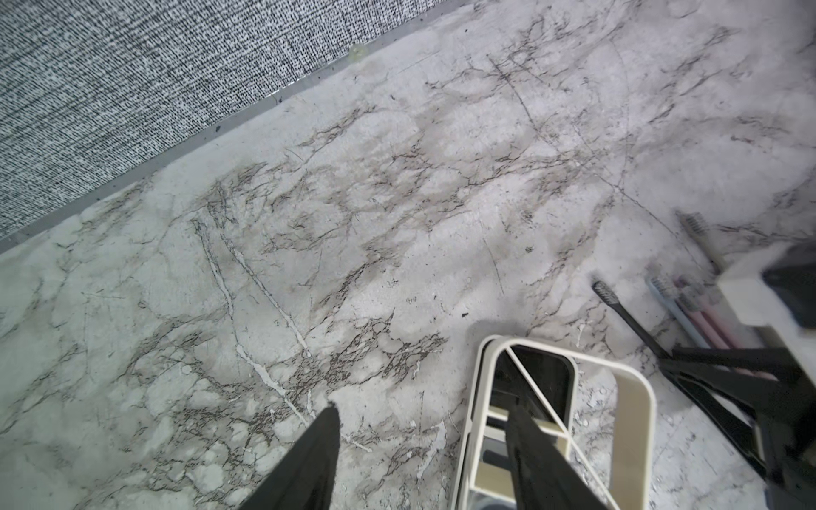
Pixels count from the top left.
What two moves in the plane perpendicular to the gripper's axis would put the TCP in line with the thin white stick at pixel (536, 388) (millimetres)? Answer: Right 99 millimetres / down 107 millimetres.
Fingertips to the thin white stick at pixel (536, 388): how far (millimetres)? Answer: 179 millimetres.
